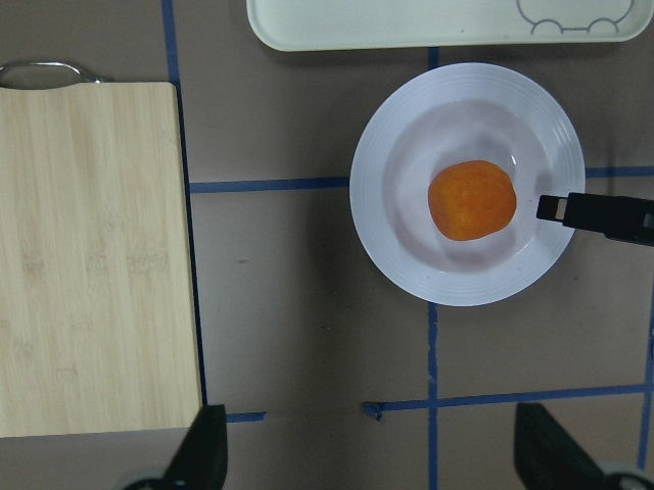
Pointing the fingers straight at the plate near (466, 111) calls for a shift of 111 mm right and 150 mm up.
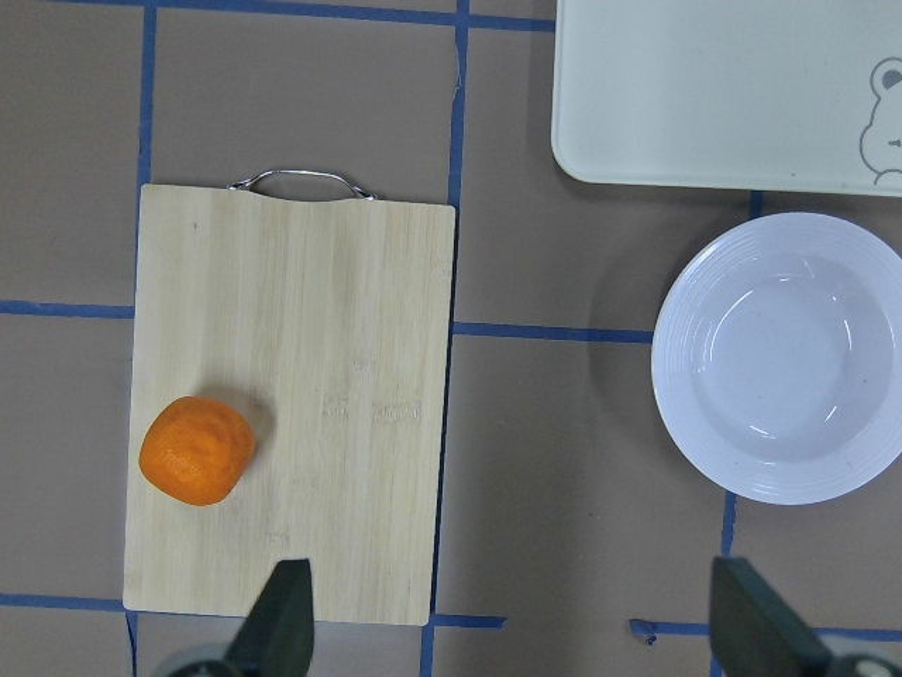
Pointing the fingers straight at the plate near (775, 351) calls for a shift of 242 mm right and 8 mm up.
